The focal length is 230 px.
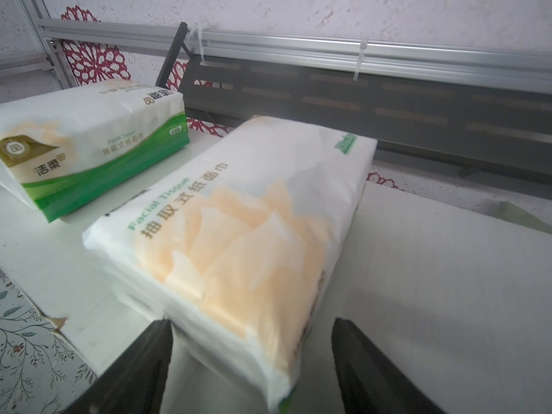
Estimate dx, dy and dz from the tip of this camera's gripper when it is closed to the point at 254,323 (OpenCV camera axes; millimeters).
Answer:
(4, -21, -35)

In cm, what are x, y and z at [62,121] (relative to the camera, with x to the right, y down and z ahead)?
(-13.9, -5.2, 13.5)

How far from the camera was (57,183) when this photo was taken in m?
0.136

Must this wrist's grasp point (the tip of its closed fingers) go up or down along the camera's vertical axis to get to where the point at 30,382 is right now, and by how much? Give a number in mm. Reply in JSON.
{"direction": "down", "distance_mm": 229}

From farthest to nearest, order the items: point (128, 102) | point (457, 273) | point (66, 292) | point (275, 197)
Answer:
point (128, 102), point (457, 273), point (66, 292), point (275, 197)

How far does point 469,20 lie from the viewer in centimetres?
27.3

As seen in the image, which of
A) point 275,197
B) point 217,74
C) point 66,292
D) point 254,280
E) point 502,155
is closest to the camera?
point 254,280

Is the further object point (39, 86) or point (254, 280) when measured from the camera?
point (39, 86)

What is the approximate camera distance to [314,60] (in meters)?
0.309

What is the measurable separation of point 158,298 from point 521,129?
0.354 metres

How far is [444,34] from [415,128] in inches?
4.25

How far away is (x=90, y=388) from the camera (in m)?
0.056

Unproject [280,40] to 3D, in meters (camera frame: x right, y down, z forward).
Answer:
(0.005, -0.211, 0.314)

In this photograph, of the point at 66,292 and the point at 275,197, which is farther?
the point at 66,292

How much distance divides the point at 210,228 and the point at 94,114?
14.7 cm

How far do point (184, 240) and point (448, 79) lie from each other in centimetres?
33.0

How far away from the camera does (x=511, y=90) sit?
0.881ft

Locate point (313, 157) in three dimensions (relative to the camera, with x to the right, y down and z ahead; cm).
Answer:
(1.8, -2.3, 11.7)

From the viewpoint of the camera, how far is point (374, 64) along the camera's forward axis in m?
0.291

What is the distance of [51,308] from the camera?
108 mm

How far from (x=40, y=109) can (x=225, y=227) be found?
6.63 inches

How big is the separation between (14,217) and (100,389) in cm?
17.7

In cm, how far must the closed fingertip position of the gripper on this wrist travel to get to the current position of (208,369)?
2.5

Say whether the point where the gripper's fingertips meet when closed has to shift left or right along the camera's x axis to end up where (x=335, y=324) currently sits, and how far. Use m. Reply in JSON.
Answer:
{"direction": "right", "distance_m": 0.034}

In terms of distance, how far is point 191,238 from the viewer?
7.4cm

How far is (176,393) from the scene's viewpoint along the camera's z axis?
91 millimetres

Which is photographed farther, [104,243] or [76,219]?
[76,219]
